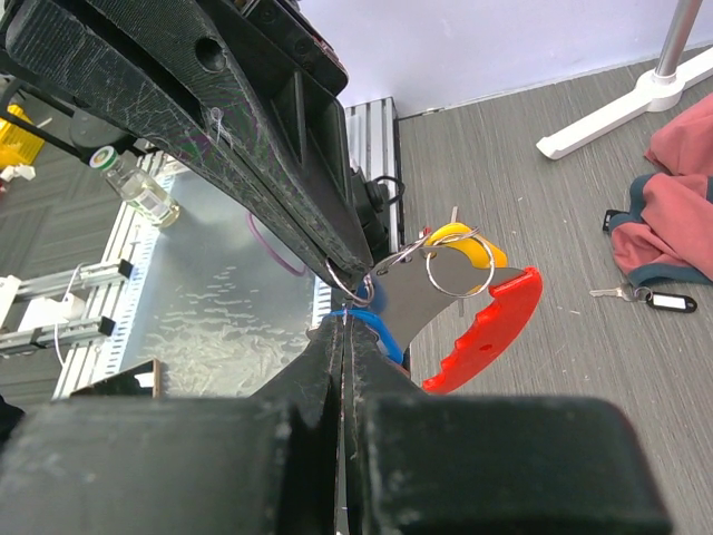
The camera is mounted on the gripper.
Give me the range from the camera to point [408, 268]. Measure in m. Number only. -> 0.151
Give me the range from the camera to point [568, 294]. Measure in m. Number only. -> 0.526
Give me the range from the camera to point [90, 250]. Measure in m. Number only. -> 2.174
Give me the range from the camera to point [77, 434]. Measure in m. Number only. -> 0.033
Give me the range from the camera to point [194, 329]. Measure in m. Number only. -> 0.686
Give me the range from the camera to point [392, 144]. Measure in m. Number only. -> 0.740
